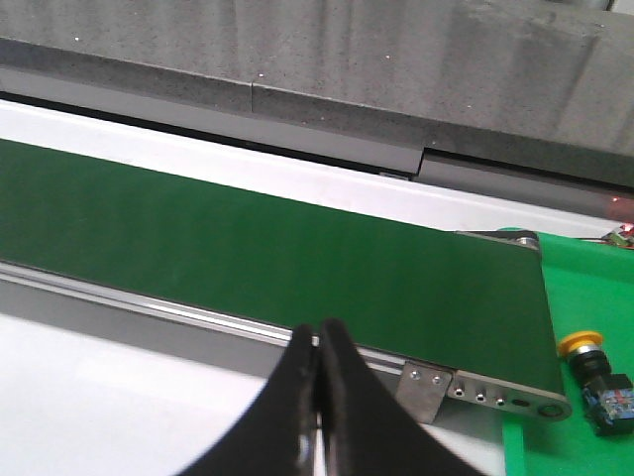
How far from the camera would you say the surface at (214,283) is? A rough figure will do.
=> 39cm
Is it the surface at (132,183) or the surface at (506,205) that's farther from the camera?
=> The surface at (506,205)
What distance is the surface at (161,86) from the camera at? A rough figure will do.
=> 63cm
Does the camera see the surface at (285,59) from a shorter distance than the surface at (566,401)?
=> No
